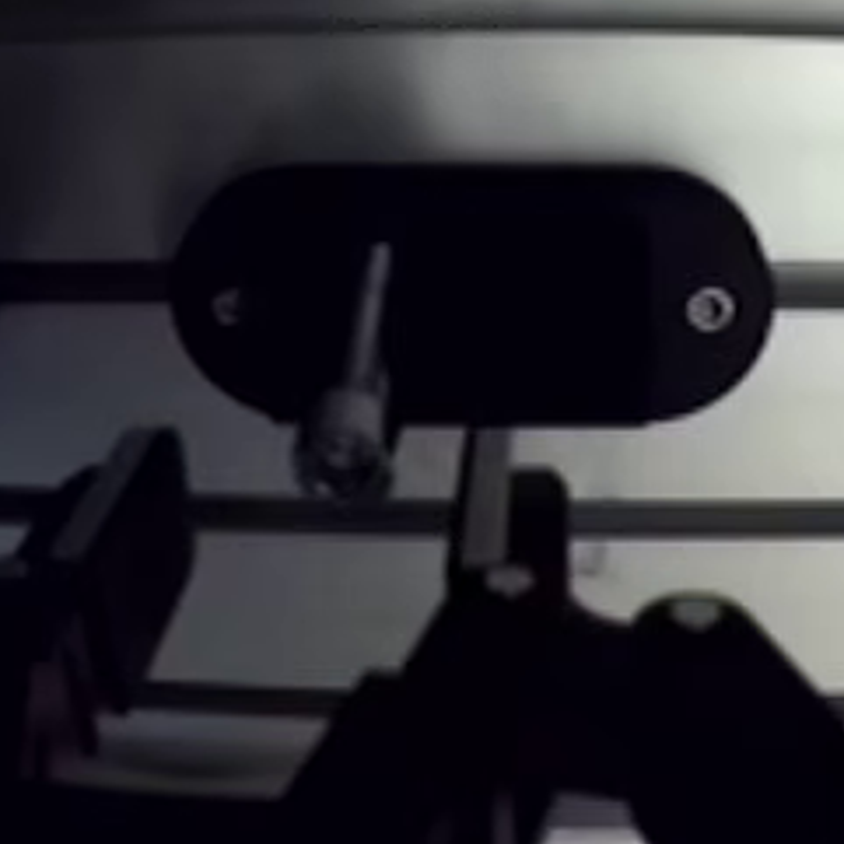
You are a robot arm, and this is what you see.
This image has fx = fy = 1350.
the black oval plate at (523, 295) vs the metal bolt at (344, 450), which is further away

black oval plate

